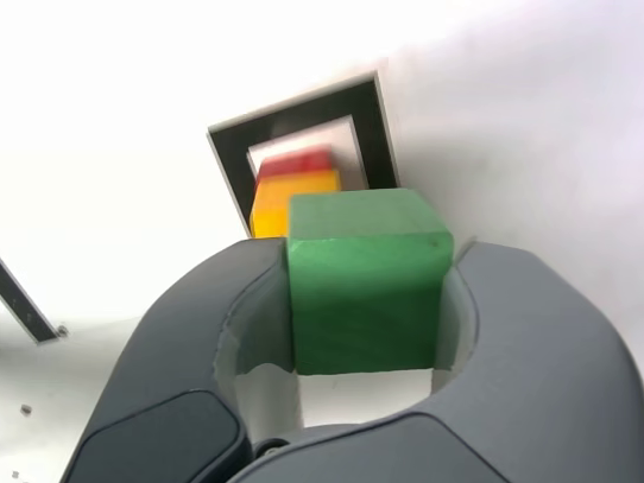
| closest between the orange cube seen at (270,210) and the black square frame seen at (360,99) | The orange cube |
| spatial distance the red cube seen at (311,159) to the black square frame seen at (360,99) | 0.04 m |
